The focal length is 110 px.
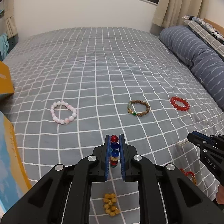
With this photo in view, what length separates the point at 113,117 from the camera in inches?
10.14

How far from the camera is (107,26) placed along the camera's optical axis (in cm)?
77.3

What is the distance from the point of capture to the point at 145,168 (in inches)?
2.40

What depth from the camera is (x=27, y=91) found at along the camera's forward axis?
288 mm

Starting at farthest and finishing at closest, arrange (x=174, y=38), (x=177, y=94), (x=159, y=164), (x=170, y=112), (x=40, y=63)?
(x=174, y=38) > (x=40, y=63) > (x=177, y=94) > (x=170, y=112) > (x=159, y=164)

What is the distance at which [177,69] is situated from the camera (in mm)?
522

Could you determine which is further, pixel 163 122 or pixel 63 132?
pixel 163 122

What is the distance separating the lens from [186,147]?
0.22 m

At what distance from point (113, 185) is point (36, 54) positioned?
0.78 metres

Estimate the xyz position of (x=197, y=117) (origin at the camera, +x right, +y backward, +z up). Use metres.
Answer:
(0.302, -0.287, -0.020)

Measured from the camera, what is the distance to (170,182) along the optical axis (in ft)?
0.15

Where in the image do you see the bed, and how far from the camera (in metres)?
(97, 72), 0.383 metres

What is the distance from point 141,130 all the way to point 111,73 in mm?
245

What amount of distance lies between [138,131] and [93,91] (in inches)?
6.76

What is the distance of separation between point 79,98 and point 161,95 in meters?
0.26

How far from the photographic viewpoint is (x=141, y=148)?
0.706 ft

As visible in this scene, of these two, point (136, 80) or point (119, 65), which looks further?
point (119, 65)

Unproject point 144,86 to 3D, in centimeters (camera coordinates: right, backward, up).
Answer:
(11.6, -35.6, 9.0)
